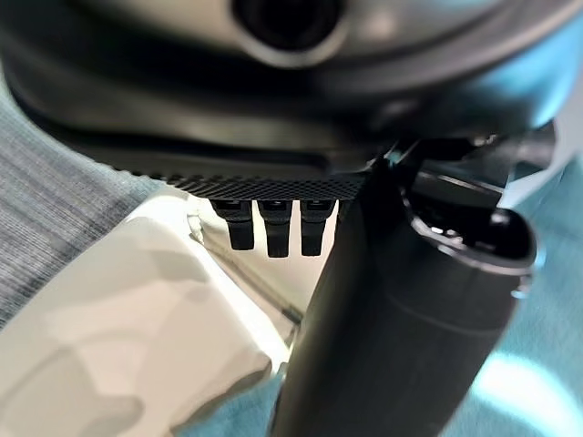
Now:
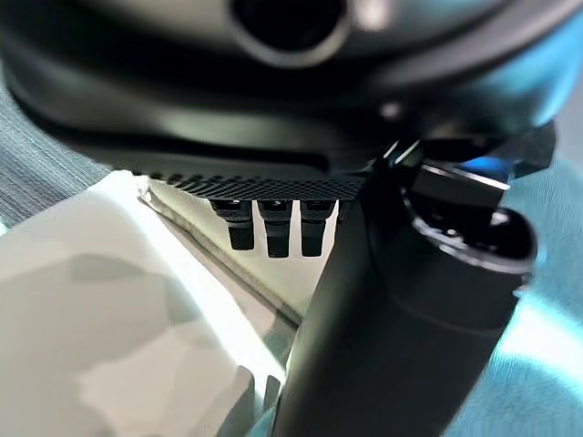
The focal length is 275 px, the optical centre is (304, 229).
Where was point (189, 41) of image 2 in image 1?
on the gripper
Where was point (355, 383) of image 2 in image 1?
on the gripper
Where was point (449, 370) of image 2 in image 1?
on the gripper
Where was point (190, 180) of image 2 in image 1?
on the gripper
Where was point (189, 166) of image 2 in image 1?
on the gripper
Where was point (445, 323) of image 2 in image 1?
on the gripper
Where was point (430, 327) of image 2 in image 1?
on the gripper
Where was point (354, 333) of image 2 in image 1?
on the gripper
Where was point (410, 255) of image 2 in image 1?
on the gripper
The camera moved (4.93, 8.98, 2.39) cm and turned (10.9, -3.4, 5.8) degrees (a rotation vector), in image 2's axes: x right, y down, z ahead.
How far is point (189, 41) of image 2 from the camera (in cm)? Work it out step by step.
Same point in image 1: it moves with the camera, so can't triangulate
Estimated depth ≈ 4.5 cm
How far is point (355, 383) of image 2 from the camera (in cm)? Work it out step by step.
Same point in image 1: it moves with the camera, so can't triangulate
Estimated depth ≈ 7.3 cm
